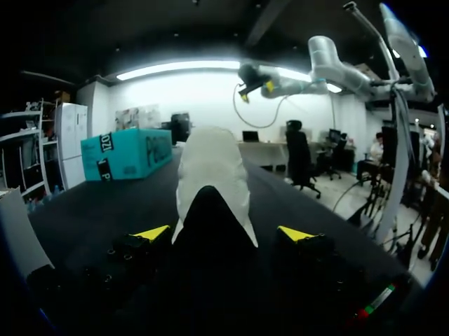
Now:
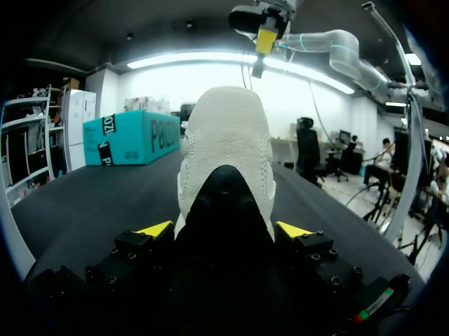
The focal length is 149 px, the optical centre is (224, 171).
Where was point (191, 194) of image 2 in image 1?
[186, 205]
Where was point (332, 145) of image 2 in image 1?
[323, 144]
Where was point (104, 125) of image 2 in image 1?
[101, 143]
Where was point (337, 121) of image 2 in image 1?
[326, 120]
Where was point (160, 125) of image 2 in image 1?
[154, 141]
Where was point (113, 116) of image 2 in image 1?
[110, 134]
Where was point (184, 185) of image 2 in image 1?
[181, 199]
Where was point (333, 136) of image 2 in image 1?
[323, 136]
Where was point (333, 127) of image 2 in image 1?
[322, 126]
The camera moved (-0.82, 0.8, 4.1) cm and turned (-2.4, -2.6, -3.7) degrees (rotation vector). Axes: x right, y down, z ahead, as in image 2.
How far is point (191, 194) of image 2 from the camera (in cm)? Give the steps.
Same point in image 1: (186, 205)
Lens distortion: small
Without the rotation = (186, 205) rotated by (2.4, 2.6, 3.7) degrees = (192, 196)
Shift in y = 196 - 194 = 2 px, too small to triangulate
Depth ≈ 8.4 cm
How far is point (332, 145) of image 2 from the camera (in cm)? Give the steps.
Same point in image 1: (323, 144)
Lens distortion: too large to triangulate
Depth ≈ 290.5 cm
